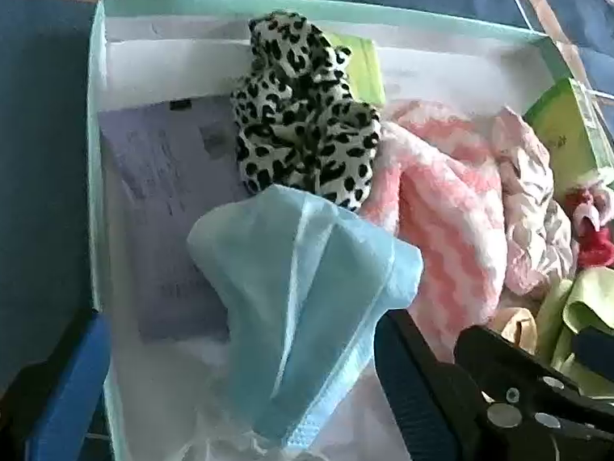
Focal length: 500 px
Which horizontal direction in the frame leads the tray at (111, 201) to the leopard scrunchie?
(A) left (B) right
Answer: (B) right
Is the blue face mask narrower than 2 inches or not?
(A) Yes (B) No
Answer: (B) No
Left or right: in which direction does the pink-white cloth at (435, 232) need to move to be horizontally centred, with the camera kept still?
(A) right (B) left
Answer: (B) left
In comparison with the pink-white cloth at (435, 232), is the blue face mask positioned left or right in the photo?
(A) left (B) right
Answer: (A) left
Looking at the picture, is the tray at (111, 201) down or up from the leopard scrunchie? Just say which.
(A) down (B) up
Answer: (A) down
